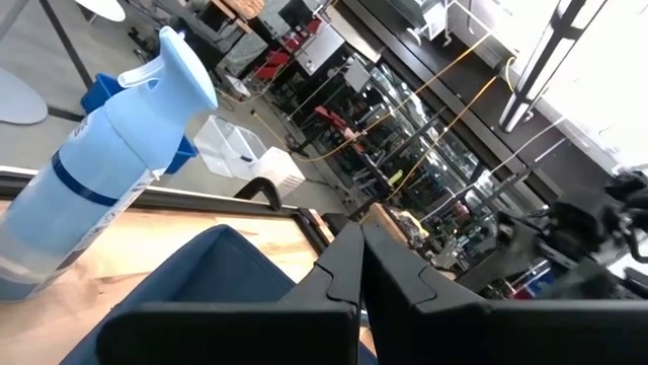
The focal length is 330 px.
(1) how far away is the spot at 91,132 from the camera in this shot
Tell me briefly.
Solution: Seen from the camera, the spot at 91,132 lies at a depth of 213 mm.
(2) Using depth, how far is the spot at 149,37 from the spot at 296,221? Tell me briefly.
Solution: The estimated distance from the spot at 296,221 to the spot at 149,37 is 3764 mm.
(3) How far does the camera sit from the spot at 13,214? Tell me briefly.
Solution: The distance between the lens and the spot at 13,214 is 232 mm.
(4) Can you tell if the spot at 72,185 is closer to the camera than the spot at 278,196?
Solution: yep
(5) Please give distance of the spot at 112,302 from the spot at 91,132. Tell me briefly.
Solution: Measured in 3D, the distance from the spot at 112,302 to the spot at 91,132 is 204 mm.
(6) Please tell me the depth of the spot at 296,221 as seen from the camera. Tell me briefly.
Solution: The estimated depth of the spot at 296,221 from the camera is 898 mm.
